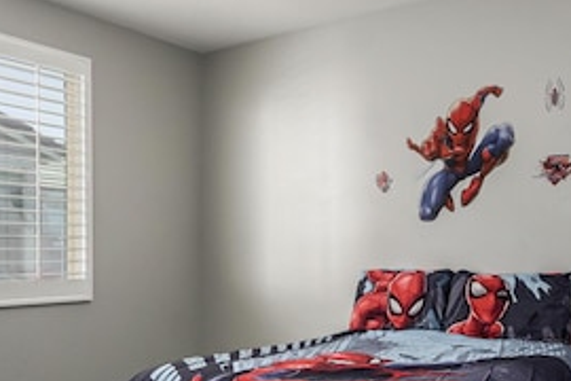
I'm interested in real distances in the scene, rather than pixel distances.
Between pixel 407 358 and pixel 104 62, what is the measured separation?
2717mm

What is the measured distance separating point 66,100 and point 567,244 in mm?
2924

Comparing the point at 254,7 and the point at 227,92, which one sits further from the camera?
the point at 227,92

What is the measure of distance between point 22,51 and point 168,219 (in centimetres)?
137

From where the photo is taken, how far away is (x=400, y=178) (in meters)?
4.00

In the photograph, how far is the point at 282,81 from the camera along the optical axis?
183 inches

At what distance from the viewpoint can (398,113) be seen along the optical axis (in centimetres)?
406

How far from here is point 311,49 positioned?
14.8 feet

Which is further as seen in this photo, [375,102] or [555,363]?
[375,102]

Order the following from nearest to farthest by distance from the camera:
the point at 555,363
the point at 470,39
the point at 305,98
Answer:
1. the point at 555,363
2. the point at 470,39
3. the point at 305,98

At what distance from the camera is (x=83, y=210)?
4208 mm

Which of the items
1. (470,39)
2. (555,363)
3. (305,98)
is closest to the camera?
(555,363)

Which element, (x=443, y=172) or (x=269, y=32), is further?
(x=269, y=32)

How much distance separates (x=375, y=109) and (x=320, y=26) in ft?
2.29

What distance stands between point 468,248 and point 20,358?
8.28 feet

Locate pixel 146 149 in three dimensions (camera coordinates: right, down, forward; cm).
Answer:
(-89, -25, 462)

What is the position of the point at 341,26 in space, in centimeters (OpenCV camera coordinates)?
(36, -100, 437)

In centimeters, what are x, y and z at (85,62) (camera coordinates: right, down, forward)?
(-117, -74, 430)

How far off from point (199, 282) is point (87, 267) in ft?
3.17

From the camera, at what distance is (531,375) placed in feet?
8.31

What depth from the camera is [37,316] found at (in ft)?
12.8

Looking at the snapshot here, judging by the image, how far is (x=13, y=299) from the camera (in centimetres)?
381

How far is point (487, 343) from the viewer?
3141 millimetres
